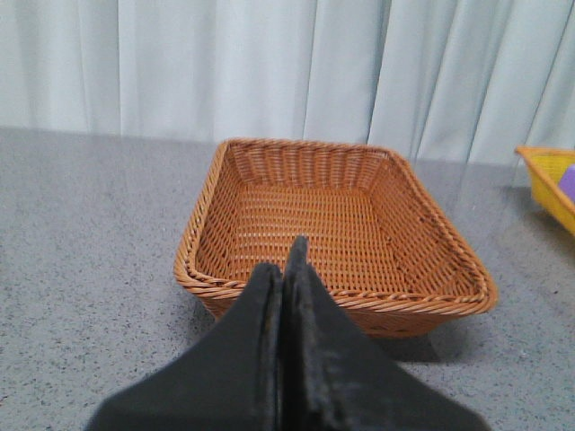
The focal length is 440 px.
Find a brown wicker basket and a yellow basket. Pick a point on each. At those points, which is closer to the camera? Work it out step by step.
Brown wicker basket: pixel (392, 260), depth ≈ 45.2 cm
Yellow basket: pixel (545, 159), depth ≈ 64.3 cm
Depths: 45.2 < 64.3
Closer to the camera: brown wicker basket
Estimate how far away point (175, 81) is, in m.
0.730
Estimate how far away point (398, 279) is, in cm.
42.4
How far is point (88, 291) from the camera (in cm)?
38.6
